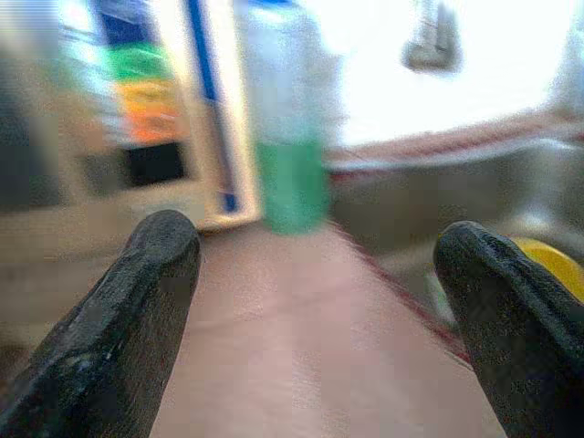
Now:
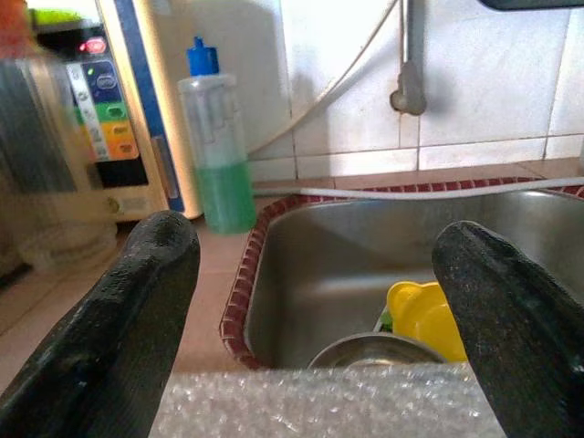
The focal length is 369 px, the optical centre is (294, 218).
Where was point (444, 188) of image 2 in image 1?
[469, 146]
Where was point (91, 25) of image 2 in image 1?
out of view
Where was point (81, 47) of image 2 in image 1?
out of view
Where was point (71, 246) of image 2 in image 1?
hidden
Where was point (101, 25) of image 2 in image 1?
out of view
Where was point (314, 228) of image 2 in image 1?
[355, 208]
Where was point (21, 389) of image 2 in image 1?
on the gripper
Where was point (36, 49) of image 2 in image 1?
out of view
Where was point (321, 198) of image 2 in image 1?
[357, 171]
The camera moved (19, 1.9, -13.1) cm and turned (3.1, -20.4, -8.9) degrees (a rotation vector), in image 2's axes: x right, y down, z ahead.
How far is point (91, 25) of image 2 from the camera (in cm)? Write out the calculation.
Same point in image 1: out of view, so can't triangulate
Depth by eye ≈ 34.4 cm
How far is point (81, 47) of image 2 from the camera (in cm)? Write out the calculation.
Same point in image 1: out of view, so can't triangulate
Depth by eye ≈ 35.3 cm
